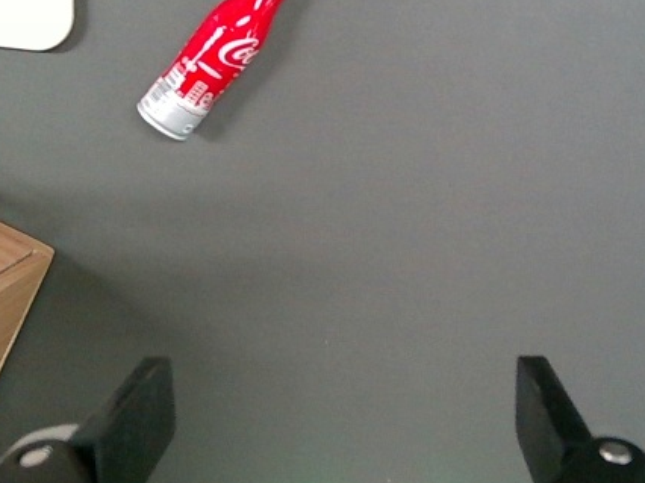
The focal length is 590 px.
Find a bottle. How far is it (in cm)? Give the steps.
Position in the image: (224, 44)
Endpoints: (200, 25), (247, 62)
Apparent size = sqrt((247 - 200)^2 + (62 - 25)^2) = 60 px
Real size ≈ 5.0 cm
Distance from the camera = focal length * real size / apparent size = 590 * 5.0 / 60 = 49.2 cm
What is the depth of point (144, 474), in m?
0.122
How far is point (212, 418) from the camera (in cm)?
63.1
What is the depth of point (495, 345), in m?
0.620
